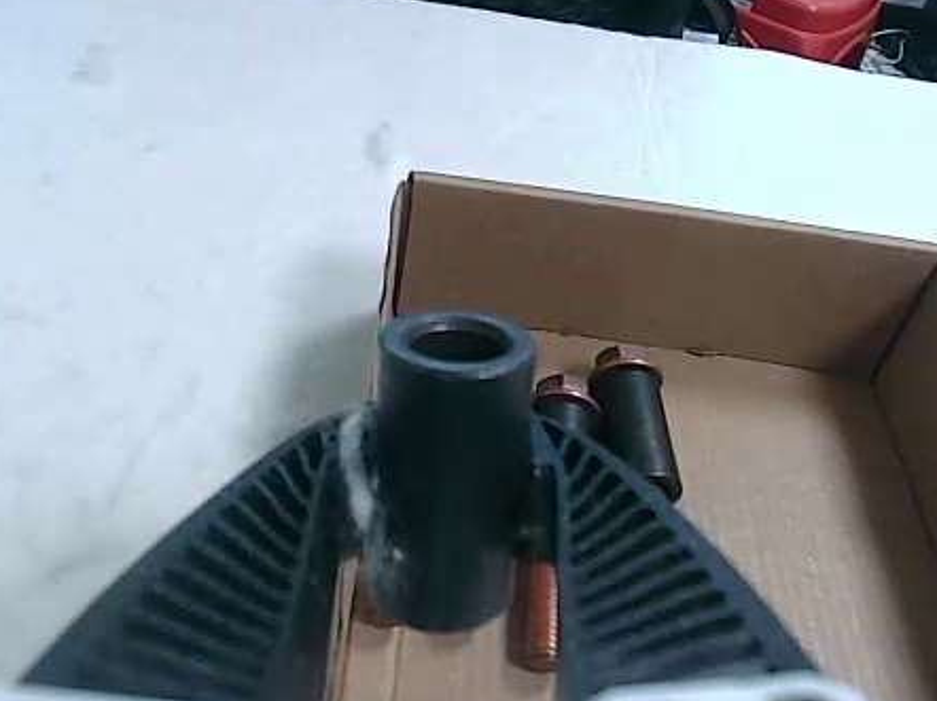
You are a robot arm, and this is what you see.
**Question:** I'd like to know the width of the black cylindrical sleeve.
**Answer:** Around 1.9 cm

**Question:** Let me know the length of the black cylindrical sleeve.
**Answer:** Around 4.1 cm

